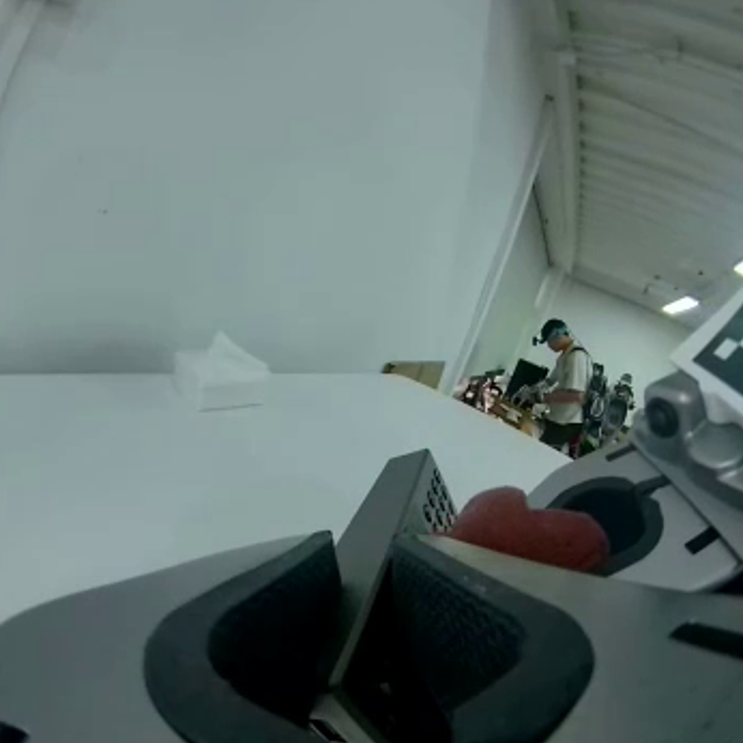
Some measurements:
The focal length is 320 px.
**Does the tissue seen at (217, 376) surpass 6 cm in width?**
yep

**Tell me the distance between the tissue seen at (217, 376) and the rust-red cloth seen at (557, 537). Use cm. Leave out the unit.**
37.3

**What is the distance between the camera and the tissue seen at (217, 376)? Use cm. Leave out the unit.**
37.6

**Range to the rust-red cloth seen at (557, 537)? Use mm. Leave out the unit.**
100

